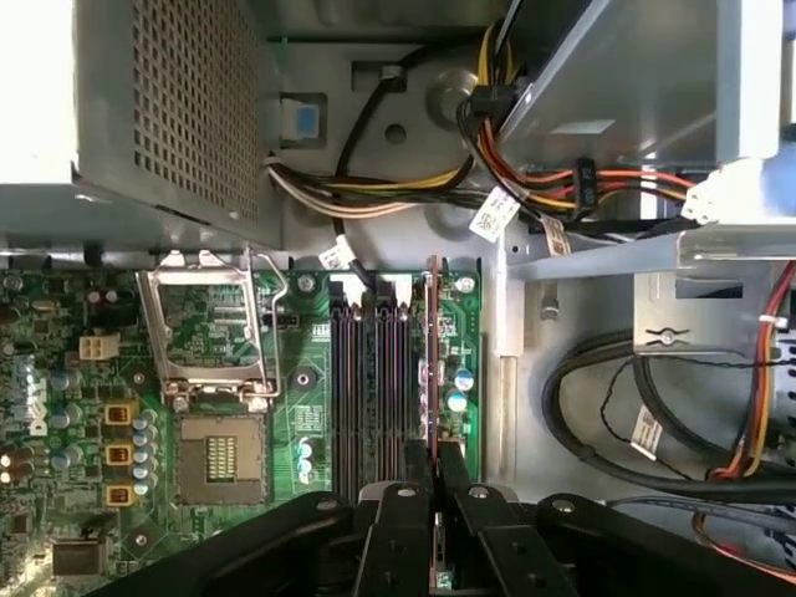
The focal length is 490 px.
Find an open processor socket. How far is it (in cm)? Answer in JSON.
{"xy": [224, 454], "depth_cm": 22.4}
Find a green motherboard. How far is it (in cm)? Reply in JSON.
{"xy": [75, 411], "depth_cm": 22.2}
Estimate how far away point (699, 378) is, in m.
0.239
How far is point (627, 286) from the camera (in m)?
0.239
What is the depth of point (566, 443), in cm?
23.3
